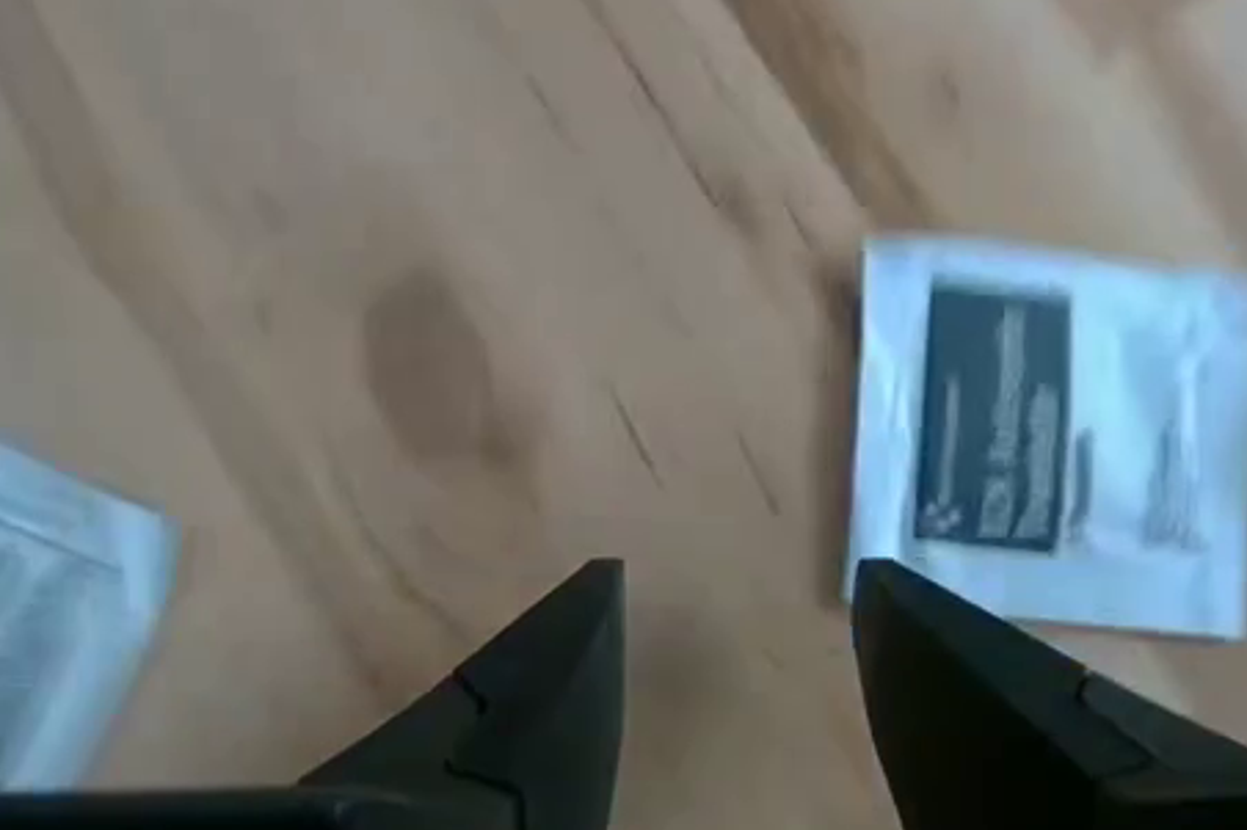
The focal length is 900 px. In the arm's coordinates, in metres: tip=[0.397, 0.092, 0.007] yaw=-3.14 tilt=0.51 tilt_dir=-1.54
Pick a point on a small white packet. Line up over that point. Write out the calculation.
Small white packet: pixel (1058, 368)
Spot straight below the gripper: (744, 590)
Offset right in the picture ≈ 0.045 m
Offset up in the picture ≈ 0.032 m
Picture right, in the arm's axes = (cos(yaw), sin(yaw)) = (cos(-3.14), sin(-3.14)) = (-1.000, -0.002)
Picture up, in the arm's axes = (-sin(yaw), cos(yaw)) = (0.002, -1.000)
Move = offset right × picture right + offset up × picture up = 0.045 × (-1.000, -0.002) + 0.032 × (0.002, -1.000) = (-0.045, -0.032) m
Target = tip + move = (0.397, 0.092) + (-0.045, -0.032) = (0.352, 0.060) m
Length of the move = √((-0.045)² + (-0.032)²) = 0.055 m
Lined up before moving (within 0.02 m)? 0.055 ≥ 0.02, so no
